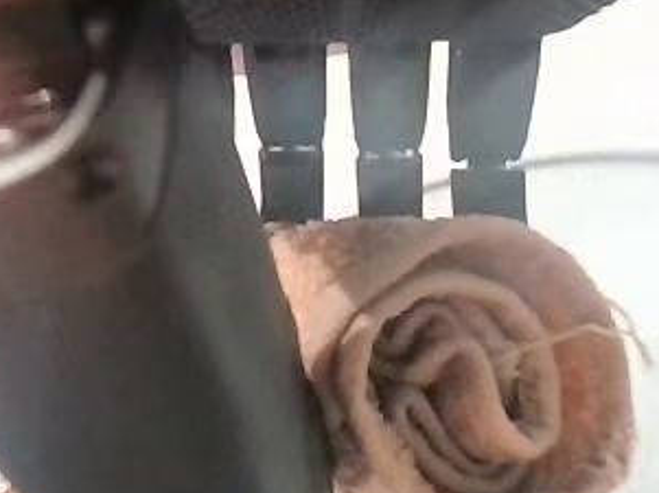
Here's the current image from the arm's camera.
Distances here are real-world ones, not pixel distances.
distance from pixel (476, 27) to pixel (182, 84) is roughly three centimetres
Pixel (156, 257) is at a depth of six centimetres.
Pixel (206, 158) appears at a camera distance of seven centimetres.
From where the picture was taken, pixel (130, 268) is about six centimetres away.
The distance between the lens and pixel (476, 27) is seven centimetres.
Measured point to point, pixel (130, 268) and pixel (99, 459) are three centimetres apart.
